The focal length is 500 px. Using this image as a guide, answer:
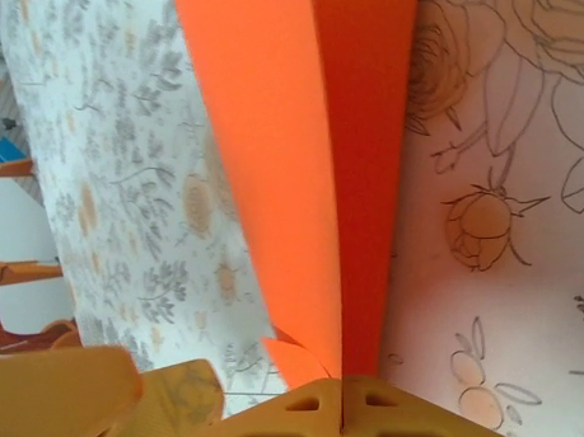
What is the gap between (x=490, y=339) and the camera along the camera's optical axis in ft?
0.36

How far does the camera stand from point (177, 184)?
25.1cm

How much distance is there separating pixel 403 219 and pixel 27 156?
69.3 centimetres

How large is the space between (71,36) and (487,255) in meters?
0.35

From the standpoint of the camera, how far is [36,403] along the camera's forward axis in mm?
114

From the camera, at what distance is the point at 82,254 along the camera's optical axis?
0.49 meters

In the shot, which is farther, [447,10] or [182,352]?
[182,352]

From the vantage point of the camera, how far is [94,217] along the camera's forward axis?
41.7 cm

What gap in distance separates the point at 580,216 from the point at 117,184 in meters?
0.30

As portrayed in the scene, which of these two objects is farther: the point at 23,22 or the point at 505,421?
the point at 23,22

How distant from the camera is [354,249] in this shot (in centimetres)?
12.5

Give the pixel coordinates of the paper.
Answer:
(314, 134)

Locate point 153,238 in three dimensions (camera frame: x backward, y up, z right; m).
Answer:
(-0.299, -0.011, -0.080)

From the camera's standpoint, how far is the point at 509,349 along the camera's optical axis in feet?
0.35

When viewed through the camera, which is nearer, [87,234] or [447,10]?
[447,10]

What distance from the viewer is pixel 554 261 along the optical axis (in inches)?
3.66

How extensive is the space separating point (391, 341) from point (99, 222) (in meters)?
0.32

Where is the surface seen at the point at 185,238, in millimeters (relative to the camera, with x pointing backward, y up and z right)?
(-257, -10, -53)
